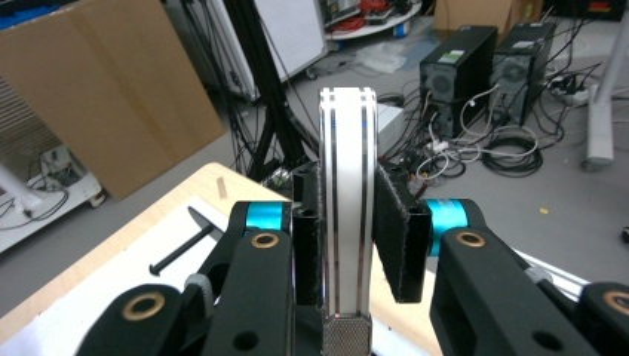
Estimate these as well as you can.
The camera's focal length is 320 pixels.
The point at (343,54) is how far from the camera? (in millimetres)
2507 mm

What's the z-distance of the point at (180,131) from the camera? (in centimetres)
185.6 cm

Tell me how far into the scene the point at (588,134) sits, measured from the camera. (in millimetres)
1174 mm

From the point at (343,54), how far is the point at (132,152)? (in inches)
65.2 in

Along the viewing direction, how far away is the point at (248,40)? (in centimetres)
113.8 cm

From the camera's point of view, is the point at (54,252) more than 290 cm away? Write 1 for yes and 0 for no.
0

